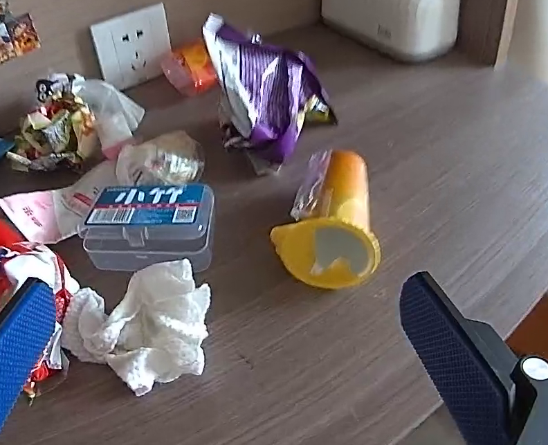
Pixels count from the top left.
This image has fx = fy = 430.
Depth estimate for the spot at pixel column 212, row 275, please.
From the look of it, the spot at pixel column 212, row 275 is 27.8 centimeters from the camera.

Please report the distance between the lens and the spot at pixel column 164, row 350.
The camera sees the spot at pixel column 164, row 350 at a depth of 21.4 centimeters.

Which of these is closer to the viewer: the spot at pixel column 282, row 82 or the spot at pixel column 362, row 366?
Of the spot at pixel column 362, row 366 and the spot at pixel column 282, row 82, the one nearer the lens is the spot at pixel column 362, row 366.

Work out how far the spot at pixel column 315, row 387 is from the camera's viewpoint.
Measured from the camera, the spot at pixel column 315, row 387 is 22.5 centimeters away.

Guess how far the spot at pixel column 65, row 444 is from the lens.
The camera's distance to the spot at pixel column 65, row 444 comes out to 19.5 centimeters.

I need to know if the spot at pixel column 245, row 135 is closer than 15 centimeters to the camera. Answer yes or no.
No

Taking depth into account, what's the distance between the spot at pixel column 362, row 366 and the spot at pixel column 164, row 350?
Straight-line distance, the spot at pixel column 362, row 366 to the spot at pixel column 164, row 350: 11.0 centimeters.

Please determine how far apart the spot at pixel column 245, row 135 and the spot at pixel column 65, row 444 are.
The direct distance between the spot at pixel column 245, row 135 and the spot at pixel column 65, row 444 works out to 23.9 centimeters.

